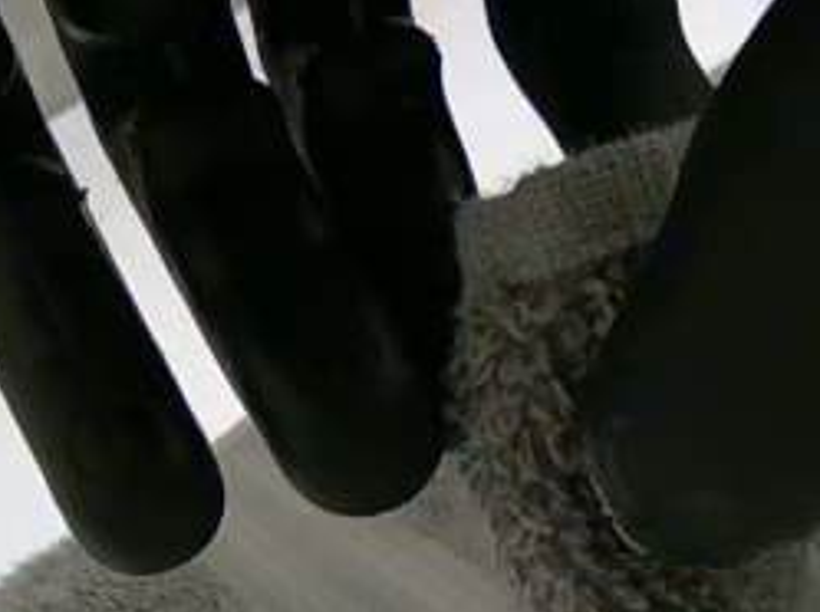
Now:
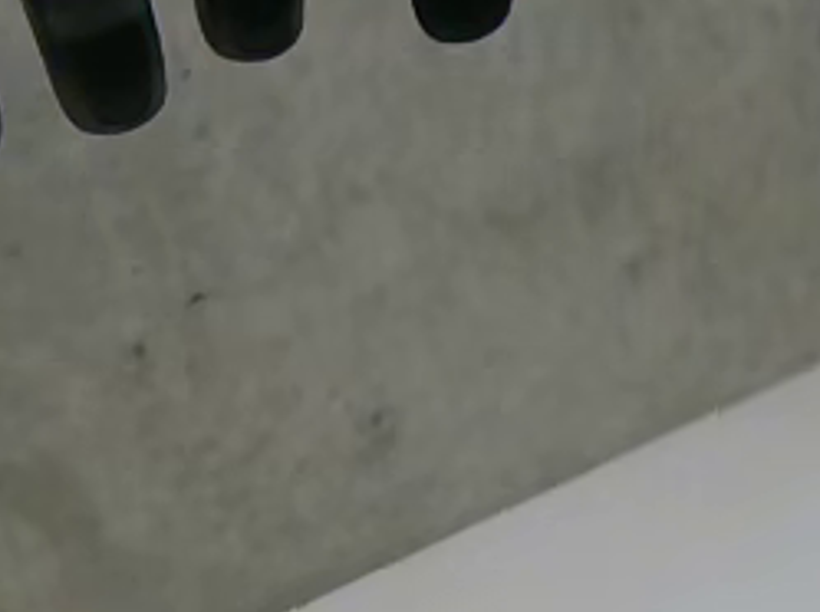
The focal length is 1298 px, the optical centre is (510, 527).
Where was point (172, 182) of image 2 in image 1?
out of view
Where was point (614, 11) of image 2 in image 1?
out of view
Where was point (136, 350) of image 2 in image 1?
out of view
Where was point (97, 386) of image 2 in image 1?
out of view
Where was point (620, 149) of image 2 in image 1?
out of view
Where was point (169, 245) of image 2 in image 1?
out of view
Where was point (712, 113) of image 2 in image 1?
out of view
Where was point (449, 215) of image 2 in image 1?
out of view
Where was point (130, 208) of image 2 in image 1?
out of view
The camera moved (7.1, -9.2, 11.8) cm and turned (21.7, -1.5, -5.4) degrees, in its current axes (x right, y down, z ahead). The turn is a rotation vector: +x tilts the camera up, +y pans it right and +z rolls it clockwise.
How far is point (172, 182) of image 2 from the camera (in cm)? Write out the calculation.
In image 1: out of view, so can't triangulate
Depth by eye ~ 62.7 cm
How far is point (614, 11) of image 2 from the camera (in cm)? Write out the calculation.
In image 1: out of view, so can't triangulate
Depth by eye ~ 76.9 cm
